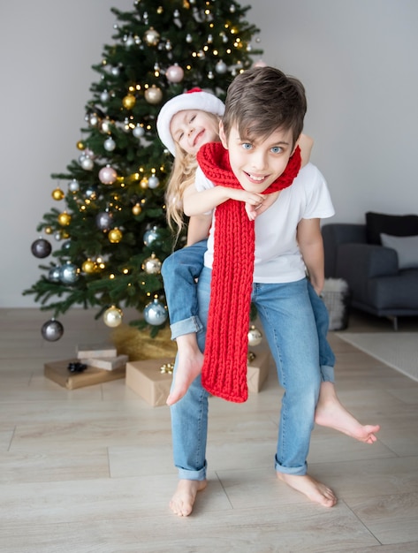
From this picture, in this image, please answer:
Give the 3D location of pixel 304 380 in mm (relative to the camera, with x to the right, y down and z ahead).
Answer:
(233, 253, 1347)

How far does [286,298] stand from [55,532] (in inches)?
30.2

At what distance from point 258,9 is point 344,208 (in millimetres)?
1543

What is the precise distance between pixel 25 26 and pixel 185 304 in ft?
9.46

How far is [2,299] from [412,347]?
8.47 ft

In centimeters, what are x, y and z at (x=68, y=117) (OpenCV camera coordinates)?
(-92, -104, 360)

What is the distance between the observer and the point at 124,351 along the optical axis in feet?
8.20

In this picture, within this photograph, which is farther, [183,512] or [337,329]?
[337,329]

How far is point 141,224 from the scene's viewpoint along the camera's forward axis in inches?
95.0

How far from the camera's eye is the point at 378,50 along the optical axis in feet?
13.4

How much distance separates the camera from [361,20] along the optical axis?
4.04 m

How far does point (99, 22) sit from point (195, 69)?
62.6 inches

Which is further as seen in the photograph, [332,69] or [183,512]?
[332,69]

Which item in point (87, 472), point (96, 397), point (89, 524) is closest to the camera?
point (89, 524)

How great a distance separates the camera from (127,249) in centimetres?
237

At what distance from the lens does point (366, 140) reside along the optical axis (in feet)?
13.7

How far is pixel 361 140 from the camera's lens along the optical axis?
4164 millimetres

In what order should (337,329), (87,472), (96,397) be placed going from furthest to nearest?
1. (337,329)
2. (96,397)
3. (87,472)

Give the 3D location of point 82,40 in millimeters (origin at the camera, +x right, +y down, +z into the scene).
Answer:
(-815, -1524, 3559)

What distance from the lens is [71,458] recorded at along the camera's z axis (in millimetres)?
1626

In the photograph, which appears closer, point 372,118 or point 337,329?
point 337,329

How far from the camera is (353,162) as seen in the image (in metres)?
4.17

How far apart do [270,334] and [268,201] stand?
13.4 inches
